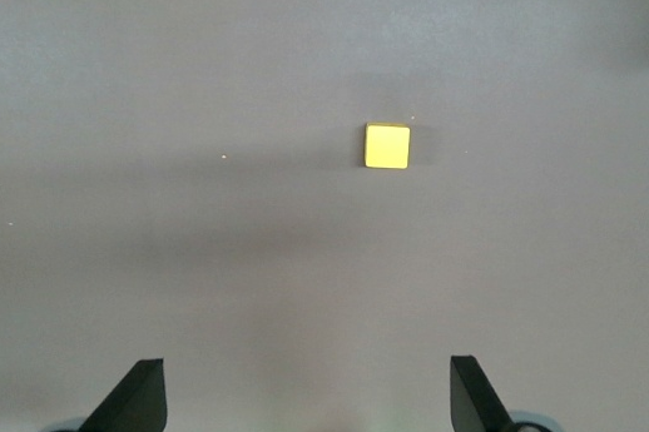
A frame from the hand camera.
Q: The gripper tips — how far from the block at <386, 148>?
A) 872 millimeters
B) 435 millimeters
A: B
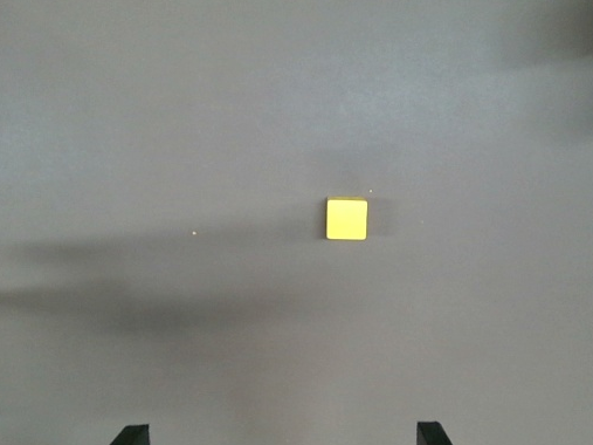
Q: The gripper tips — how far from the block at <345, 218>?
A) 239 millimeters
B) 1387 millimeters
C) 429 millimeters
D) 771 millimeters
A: C
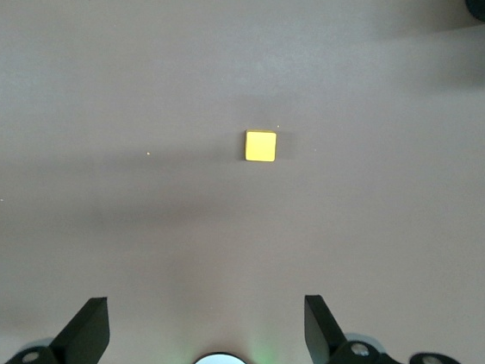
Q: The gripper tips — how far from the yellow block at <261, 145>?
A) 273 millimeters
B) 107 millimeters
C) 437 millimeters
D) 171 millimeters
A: C
